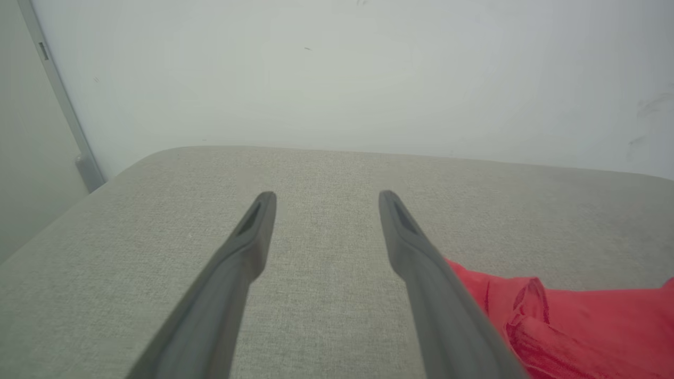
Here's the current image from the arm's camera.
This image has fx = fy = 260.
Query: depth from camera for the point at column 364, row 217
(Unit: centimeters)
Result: 31.6 centimeters
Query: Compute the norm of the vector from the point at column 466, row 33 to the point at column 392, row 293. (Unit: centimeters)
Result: 54.3 centimeters
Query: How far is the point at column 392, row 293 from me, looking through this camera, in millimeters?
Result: 235 millimeters
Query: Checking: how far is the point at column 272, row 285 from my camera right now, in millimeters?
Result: 236 millimeters
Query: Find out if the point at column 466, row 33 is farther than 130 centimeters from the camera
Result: nope
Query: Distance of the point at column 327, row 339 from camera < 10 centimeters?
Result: nope
